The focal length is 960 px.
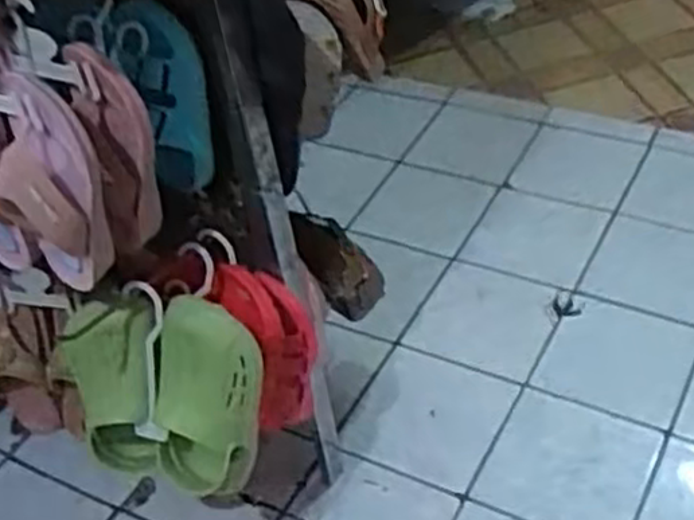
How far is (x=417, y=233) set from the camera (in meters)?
1.545

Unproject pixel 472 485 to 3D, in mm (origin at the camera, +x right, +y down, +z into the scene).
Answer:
(157, 281, 1193)

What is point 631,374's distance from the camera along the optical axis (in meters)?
1.319

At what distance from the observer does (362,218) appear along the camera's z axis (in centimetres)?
156.7

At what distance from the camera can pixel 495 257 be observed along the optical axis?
148.8cm

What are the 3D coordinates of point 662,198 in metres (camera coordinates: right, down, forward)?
(0.521, -0.102, 1.573)

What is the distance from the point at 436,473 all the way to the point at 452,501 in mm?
46

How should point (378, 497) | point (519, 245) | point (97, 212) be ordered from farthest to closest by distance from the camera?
point (519, 245) > point (378, 497) > point (97, 212)

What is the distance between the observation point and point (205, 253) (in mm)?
905

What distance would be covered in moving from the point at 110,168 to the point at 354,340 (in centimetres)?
66.6

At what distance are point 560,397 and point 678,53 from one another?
926mm

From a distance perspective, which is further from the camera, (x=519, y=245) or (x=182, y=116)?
(x=519, y=245)

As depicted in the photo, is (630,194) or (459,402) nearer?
(459,402)

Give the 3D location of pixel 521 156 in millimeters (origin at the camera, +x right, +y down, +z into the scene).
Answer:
(302, -180, 1657)

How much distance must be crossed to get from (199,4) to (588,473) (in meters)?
0.773

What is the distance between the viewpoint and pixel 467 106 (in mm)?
1741

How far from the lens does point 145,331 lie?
0.877 m

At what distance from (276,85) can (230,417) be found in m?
0.298

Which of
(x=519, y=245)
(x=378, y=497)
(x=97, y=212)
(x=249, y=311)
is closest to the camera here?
(x=97, y=212)

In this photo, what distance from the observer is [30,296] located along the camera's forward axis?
0.973 m

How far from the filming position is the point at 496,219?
1566mm

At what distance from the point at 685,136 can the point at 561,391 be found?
0.625 m

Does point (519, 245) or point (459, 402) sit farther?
point (519, 245)
